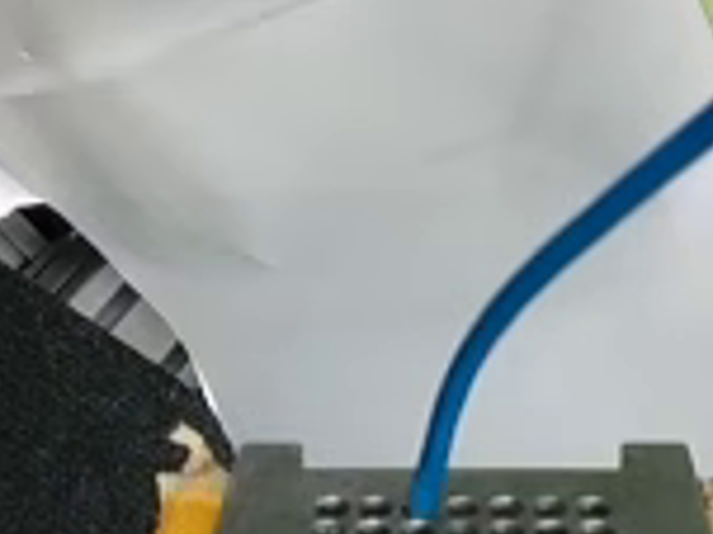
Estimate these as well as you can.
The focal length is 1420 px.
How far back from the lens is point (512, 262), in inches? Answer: ~12.9 in
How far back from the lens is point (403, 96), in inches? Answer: ~12.2 in
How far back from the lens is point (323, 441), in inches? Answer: ~17.6 in
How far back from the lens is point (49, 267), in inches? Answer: ~19.9 in
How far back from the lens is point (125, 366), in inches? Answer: ~19.2 in
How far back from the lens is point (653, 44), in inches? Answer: ~10.1 in
